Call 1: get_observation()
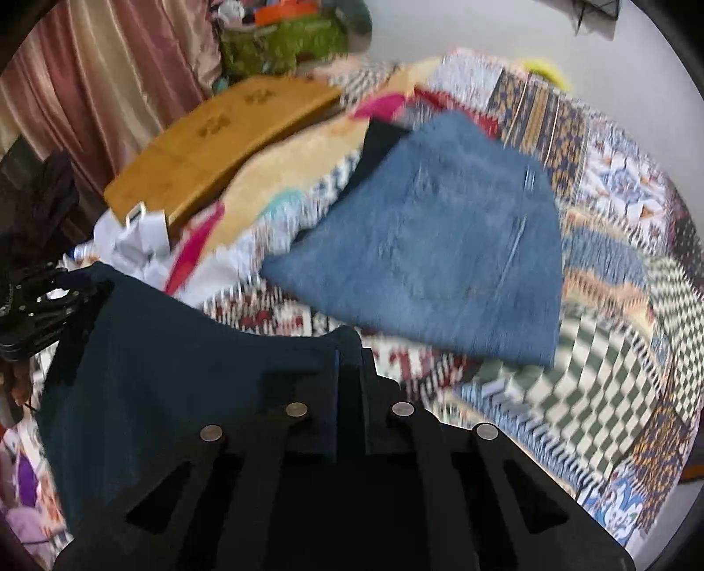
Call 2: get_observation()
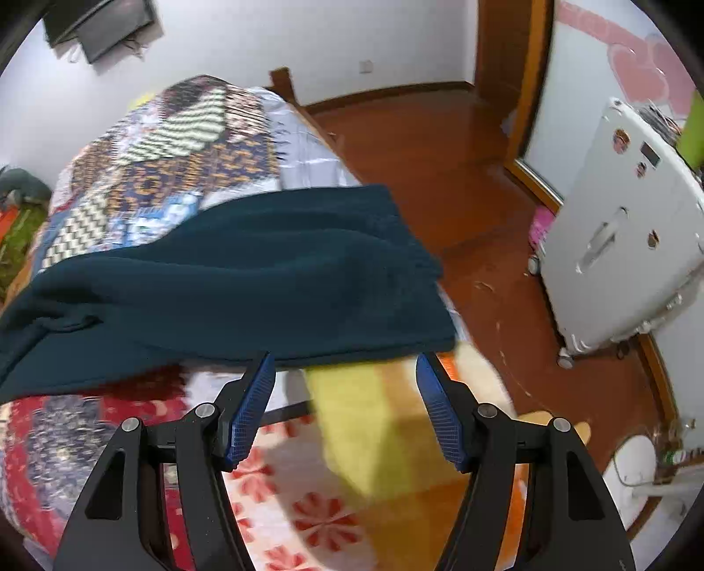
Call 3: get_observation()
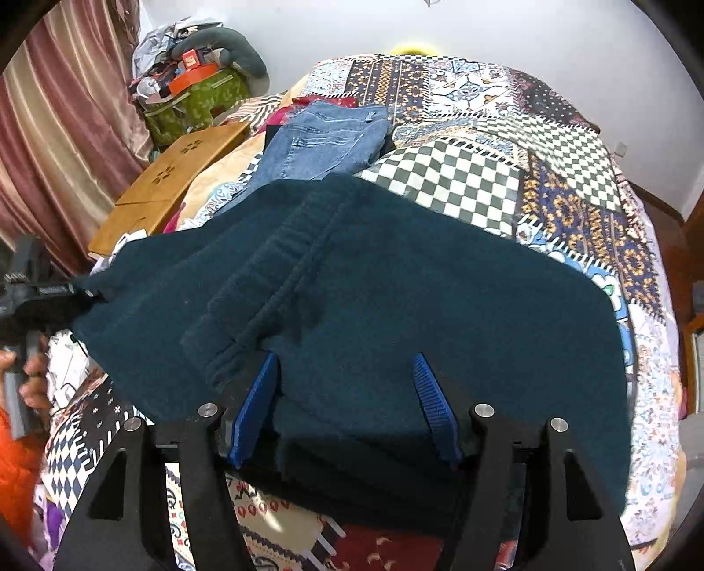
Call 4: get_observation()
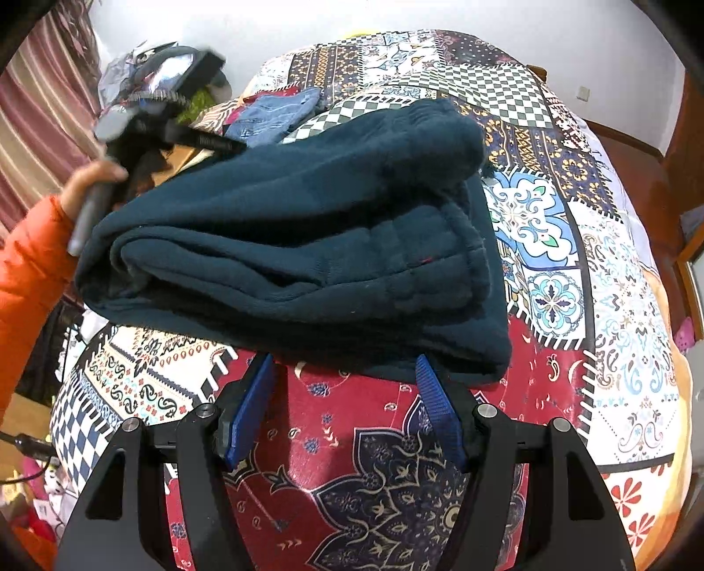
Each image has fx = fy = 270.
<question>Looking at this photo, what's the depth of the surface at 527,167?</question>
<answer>254 millimetres</answer>
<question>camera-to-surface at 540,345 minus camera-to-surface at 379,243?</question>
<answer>61 millimetres</answer>
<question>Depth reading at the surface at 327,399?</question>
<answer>115 millimetres</answer>
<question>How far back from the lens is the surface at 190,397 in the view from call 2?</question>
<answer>175 millimetres</answer>
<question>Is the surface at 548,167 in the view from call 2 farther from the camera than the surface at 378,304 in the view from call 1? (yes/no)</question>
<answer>Yes</answer>
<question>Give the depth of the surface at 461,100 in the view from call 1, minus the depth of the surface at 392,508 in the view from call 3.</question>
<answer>258 millimetres</answer>
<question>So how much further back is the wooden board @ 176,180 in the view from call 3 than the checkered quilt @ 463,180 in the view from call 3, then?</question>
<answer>285 millimetres</answer>
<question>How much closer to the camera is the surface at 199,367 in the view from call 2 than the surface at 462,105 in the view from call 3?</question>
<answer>230 millimetres</answer>
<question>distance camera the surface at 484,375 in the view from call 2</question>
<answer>173 millimetres</answer>
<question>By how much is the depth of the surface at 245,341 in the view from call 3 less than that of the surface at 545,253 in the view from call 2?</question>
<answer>503 millimetres</answer>
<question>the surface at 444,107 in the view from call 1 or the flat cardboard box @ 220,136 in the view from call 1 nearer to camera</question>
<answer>The surface at 444,107 in the view from call 1</answer>
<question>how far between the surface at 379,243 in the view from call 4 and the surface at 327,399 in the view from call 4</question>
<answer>71 millimetres</answer>
